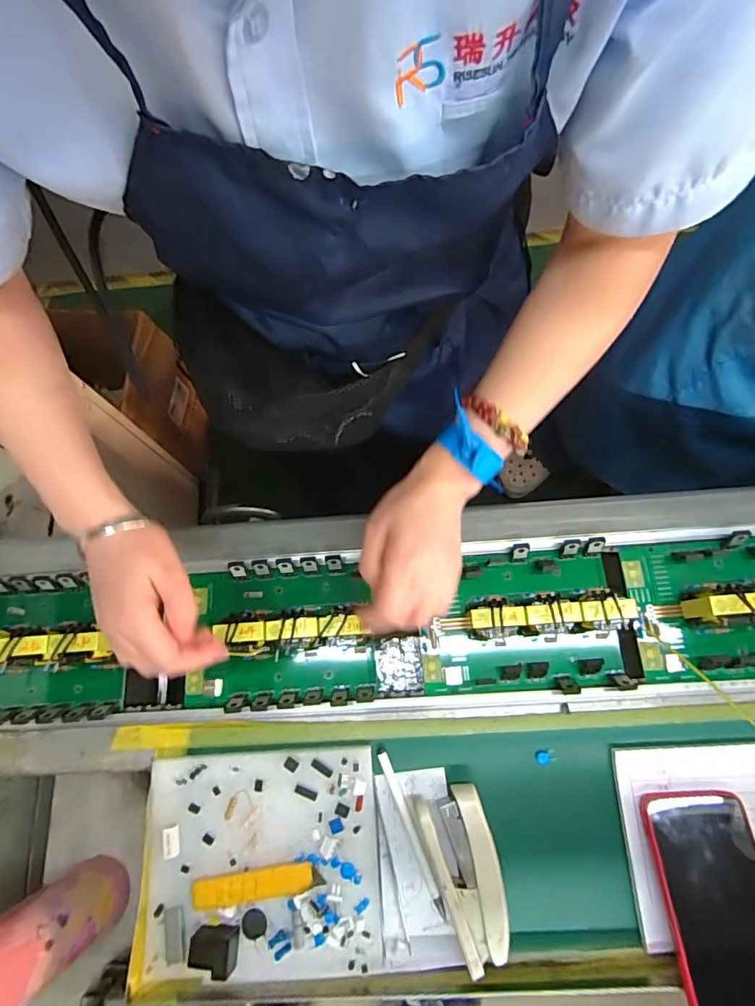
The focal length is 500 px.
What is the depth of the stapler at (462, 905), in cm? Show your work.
Opposite edges: (417, 795), (479, 981)
Physical span parallel to the image plane ≈ 15.2 cm
Apparent span = √((479 − 417)² + (981 − 795)²) = 196 px
Depth = focal length × physical span ÷ apparent span = 500 × 15.2 ÷ 196 = 38.8 cm
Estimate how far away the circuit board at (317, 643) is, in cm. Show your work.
Opposite edges: (184, 683), (424, 670)
Physical span parallel to the image plane ≈ 21.7 cm
Apparent span = √((424 − 184)² + (683 − 670)²) = 240 px
Depth = focal length × physical span ÷ apparent span = 500 × 21.7 ÷ 240 = 45.2 cm
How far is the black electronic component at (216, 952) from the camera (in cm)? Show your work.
Opposite edges: (213, 925), (213, 981)
Physical span parallel to the image plane ≈ 4.2 cm
Apparent span = 981 − 925 = 56 px
Depth = focal length × physical span ÷ apparent span = 500 × 4.2 ÷ 56 = 37.5 cm
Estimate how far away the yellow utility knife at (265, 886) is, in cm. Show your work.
Opposite edges: (191, 897), (320, 874)
Physical span parallel to the image plane ≈ 10.3 cm
Apparent span = √((320 − 191)² + (897 − 874)²) = 131 px
Depth = focal length × physical span ÷ apparent span = 500 × 10.3 ÷ 131 = 39.3 cm
